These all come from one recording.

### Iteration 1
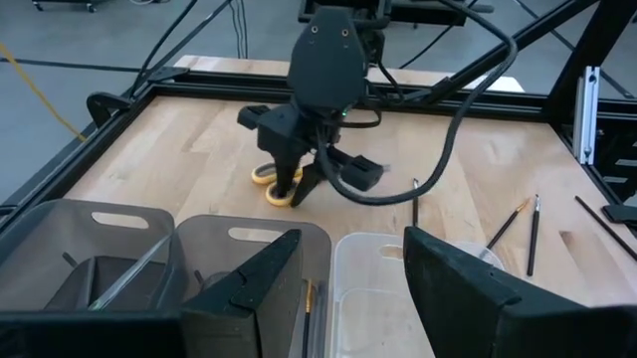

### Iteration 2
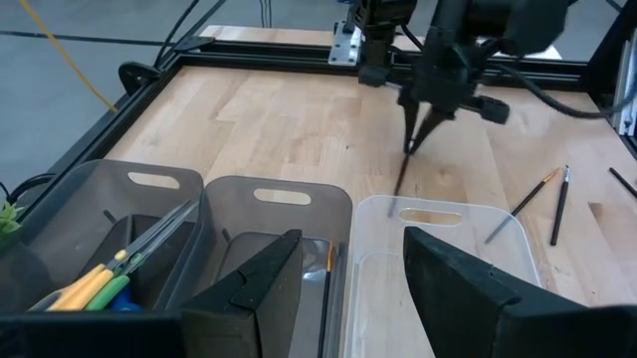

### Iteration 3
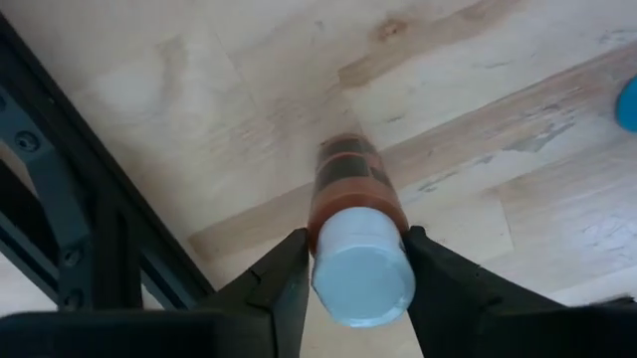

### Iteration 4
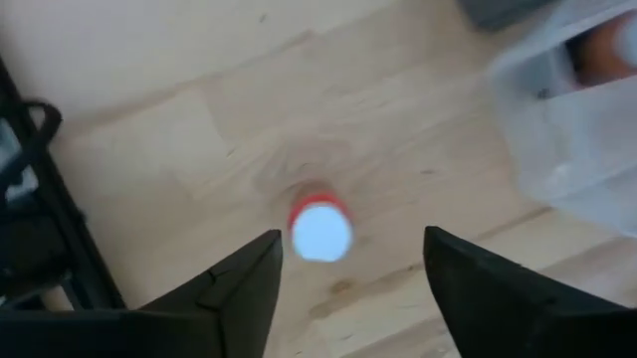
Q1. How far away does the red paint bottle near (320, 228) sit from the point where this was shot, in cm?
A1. Approximately 15.3 cm

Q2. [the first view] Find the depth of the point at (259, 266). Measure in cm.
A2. Approximately 7.6 cm

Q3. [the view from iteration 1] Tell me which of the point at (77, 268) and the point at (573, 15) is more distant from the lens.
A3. The point at (573, 15)

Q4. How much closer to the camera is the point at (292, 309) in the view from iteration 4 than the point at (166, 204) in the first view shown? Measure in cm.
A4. 16.0 cm

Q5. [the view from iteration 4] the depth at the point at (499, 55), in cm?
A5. Approximately 23.6 cm

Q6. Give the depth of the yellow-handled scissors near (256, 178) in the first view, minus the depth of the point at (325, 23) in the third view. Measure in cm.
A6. 30.4 cm

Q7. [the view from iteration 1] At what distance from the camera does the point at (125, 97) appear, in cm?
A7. Approximately 55.3 cm

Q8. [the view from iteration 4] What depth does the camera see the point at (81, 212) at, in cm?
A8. Approximately 23.1 cm

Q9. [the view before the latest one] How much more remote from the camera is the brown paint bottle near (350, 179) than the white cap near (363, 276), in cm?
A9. Approximately 2.7 cm

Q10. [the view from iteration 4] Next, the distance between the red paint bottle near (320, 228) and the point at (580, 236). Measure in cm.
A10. Approximately 23.0 cm

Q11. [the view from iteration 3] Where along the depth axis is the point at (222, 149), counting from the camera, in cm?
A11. Approximately 16.2 cm

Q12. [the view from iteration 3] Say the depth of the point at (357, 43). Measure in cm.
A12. Approximately 14.2 cm

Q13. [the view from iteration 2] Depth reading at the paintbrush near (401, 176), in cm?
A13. Approximately 41.2 cm

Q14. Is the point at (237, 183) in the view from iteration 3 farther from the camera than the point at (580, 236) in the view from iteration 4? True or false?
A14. False

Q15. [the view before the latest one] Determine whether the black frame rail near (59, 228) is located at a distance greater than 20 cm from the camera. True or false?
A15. False

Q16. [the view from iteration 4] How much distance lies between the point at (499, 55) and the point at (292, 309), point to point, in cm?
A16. Approximately 24.7 cm

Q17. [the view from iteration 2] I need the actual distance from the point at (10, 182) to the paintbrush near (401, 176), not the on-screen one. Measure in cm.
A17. Approximately 213.1 cm

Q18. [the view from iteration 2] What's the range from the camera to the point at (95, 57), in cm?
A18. Approximately 256.1 cm

